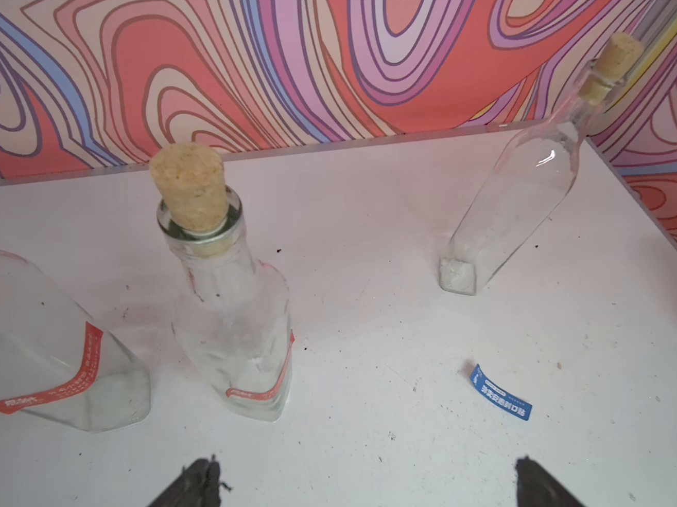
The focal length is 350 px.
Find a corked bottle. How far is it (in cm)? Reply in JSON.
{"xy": [528, 182], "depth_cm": 29.7}
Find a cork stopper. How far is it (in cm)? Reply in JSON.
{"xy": [185, 165], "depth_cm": 11.2}
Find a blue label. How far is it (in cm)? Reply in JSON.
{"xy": [490, 390], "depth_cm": 39.1}
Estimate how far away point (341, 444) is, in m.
0.341
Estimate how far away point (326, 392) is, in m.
0.362
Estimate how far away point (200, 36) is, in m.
0.394
